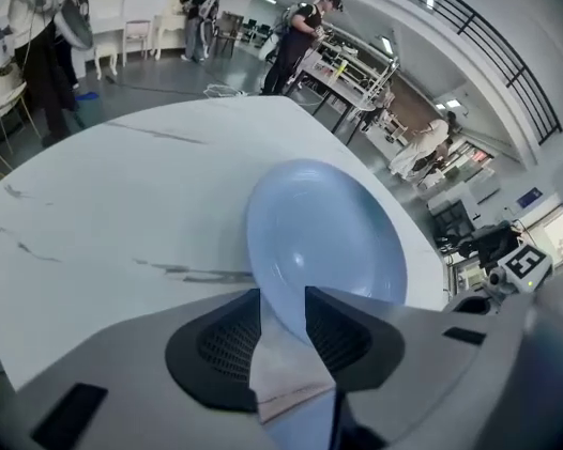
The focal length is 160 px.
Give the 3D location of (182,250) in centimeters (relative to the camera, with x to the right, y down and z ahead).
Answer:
(-9.4, 2.6, 14.1)

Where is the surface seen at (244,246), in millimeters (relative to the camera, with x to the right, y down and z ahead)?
(-39, 23, 171)

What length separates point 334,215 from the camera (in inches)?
9.98

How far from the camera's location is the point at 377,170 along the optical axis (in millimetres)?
2589

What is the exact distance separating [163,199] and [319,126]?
0.41m

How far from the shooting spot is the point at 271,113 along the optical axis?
1.048 feet

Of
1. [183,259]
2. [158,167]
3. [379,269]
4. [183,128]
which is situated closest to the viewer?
[183,259]

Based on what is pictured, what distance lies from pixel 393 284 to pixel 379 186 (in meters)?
0.28

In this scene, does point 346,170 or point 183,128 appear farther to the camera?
point 346,170

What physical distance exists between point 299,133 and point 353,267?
0.30 m

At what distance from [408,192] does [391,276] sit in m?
3.82

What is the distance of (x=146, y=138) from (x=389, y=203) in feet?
1.66

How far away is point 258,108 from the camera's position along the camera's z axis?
1.014 ft

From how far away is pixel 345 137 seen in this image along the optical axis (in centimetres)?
259.8

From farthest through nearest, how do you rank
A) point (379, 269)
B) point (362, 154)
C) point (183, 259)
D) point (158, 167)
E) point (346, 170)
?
point (362, 154) > point (346, 170) > point (379, 269) > point (158, 167) > point (183, 259)

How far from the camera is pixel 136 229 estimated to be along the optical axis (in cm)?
12.7

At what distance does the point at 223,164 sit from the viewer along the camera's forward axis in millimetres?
204

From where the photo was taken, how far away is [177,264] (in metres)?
0.13

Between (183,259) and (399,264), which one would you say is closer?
(183,259)

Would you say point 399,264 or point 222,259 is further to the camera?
point 399,264

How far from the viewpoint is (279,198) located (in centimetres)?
20.3

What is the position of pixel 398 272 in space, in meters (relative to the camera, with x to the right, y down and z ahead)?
(0.179, 0.076, 0.215)

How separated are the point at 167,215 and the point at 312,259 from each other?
17.2 centimetres
